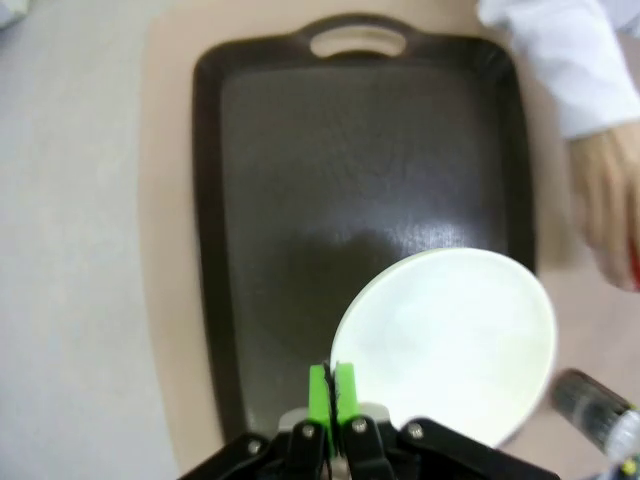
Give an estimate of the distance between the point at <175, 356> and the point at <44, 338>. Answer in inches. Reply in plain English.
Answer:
It comes to 6.1 inches.
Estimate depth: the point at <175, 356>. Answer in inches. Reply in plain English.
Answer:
Around 12.2 inches.
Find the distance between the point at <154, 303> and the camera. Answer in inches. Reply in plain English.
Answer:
It's about 12.0 inches away.
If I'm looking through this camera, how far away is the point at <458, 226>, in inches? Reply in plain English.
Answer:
Depth: 11.6 inches.
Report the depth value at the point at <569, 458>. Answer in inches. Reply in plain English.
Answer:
It's about 11.8 inches away.
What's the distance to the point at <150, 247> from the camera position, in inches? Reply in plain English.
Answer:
That's 11.9 inches.
